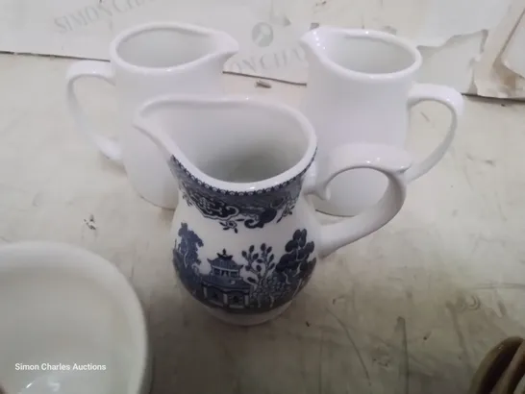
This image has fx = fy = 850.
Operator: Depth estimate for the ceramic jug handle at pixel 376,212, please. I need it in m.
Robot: ~0.484m
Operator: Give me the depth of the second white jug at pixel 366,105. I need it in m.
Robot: ~0.525m
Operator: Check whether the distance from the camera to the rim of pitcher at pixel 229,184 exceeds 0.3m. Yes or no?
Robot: yes
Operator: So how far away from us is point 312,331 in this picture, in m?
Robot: ~0.511m
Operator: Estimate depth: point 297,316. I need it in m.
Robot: ~0.518m
